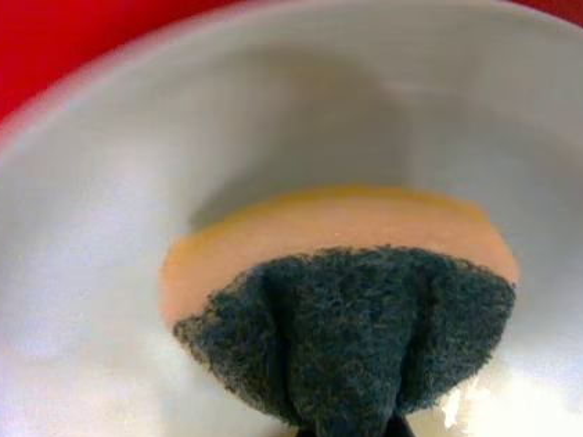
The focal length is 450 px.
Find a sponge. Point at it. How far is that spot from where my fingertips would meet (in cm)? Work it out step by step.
Where the fingertips would meet: at (354, 410), depth ≈ 9.5 cm
Sponge: at (337, 297), depth ≈ 8.1 cm
Ahead = object depth - fingertip depth = 8.1 - 9.5 = -1.4 cm
Right of the fingertips ≈ -0.3 cm
Down from the fingertips ≈ -2.5 cm
Straight-line distance = √(ahead² + right² + down²) = √((-1.4)² + (-0.3)² + (-2.5)²) = 2.9 cm
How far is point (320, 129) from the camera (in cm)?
8.4
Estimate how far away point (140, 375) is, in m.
0.092
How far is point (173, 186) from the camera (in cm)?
8.4
